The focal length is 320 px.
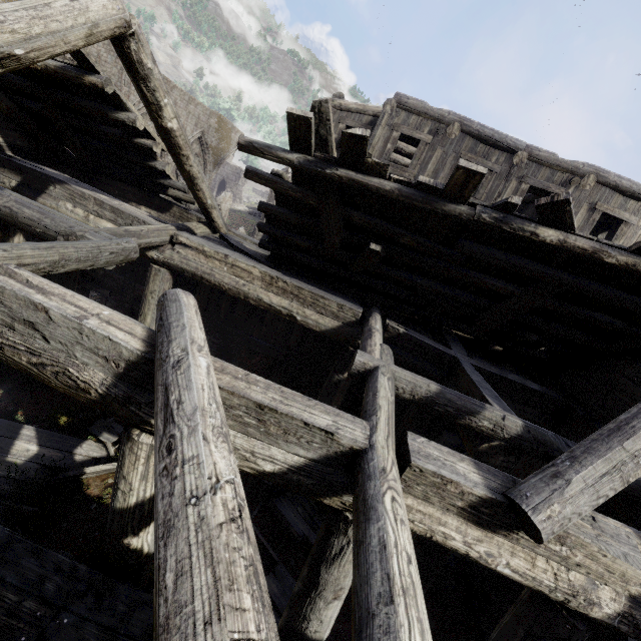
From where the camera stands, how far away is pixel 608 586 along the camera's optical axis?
3014mm

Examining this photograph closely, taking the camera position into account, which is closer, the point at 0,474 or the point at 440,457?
the point at 440,457

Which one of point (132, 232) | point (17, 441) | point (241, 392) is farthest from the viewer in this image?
point (17, 441)

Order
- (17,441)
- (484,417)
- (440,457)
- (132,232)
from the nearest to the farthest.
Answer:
(440,457), (484,417), (132,232), (17,441)

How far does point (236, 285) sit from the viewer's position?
6.89m

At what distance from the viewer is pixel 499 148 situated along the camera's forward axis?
10180 mm

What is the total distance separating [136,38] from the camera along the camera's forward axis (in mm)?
4129

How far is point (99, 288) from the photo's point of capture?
10.6 m

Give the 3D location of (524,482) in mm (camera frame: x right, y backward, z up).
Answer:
(1885, -2965, -1496)

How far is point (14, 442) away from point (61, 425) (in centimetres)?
142

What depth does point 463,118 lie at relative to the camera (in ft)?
33.1

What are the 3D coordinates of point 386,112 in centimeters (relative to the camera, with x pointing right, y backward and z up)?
(213, -1038, 673)

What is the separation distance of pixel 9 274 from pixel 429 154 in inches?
435

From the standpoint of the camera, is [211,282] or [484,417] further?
[211,282]

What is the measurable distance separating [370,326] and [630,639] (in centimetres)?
593

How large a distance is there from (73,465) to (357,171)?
8215mm

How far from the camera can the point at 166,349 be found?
2.68 meters

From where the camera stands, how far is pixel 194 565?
1.28m

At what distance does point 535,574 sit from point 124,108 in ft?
29.8

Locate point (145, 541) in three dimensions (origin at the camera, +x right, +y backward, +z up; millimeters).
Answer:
(-2070, -3797, -2616)

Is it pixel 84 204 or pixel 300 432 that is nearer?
pixel 300 432

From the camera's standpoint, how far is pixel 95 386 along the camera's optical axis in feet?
10.2

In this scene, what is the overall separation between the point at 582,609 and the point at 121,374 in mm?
4911
